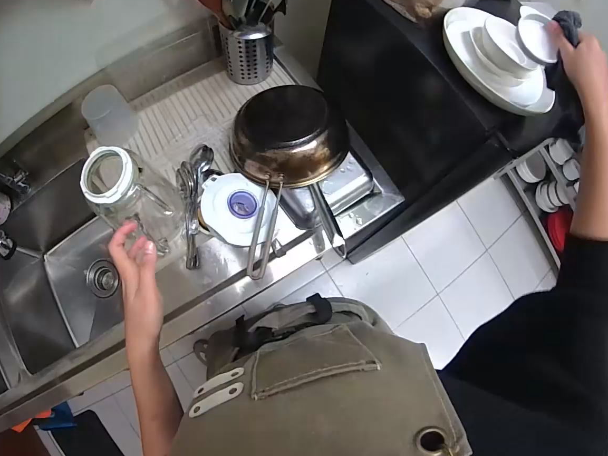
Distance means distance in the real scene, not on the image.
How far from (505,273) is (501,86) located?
1.442 m

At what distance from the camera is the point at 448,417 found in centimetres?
19.7

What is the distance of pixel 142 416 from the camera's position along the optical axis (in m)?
0.305

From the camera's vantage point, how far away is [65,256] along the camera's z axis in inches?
33.02

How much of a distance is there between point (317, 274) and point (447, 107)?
959 millimetres

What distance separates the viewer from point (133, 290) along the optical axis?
0.301 metres

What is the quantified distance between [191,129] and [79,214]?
476mm

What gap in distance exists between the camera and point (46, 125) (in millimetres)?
615

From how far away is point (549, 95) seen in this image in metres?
0.398

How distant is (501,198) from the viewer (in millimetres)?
1602

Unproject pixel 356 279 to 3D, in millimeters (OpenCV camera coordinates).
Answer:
(240, 239, 1460)

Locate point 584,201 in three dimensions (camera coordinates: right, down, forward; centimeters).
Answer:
(31.0, -2.7, 25.4)

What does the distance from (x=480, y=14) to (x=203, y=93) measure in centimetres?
66.1

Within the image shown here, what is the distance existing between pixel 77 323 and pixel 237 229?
2.319ft

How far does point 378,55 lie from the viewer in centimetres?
70.5

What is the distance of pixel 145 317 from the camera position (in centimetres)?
29.7

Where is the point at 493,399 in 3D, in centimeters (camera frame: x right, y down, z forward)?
(15.7, 14.1, 20.5)
